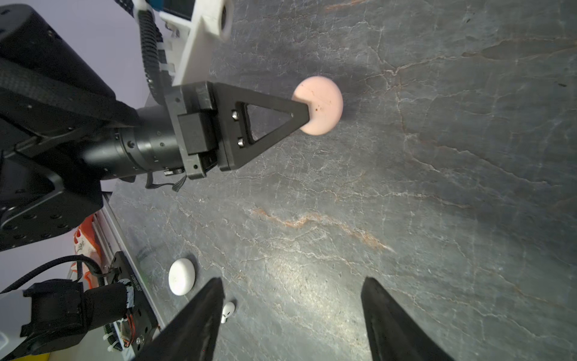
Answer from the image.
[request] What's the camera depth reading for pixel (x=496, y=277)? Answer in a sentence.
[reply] Pixel (x=496, y=277) sits about 0.152 metres away.
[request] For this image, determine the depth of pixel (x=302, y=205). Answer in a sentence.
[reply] I'd say 0.242 metres.
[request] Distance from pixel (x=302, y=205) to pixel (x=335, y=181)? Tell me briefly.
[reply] About 0.048 metres.
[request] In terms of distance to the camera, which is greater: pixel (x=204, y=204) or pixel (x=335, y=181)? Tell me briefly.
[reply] Looks like pixel (x=204, y=204).
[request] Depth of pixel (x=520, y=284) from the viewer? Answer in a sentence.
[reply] The depth is 0.145 metres.
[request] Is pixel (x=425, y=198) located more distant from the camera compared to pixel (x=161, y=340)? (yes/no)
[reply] yes
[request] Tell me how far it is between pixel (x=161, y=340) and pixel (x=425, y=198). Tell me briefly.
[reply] Estimated: 0.202 metres.
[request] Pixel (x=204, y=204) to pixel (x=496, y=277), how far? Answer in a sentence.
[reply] My estimate is 0.347 metres.
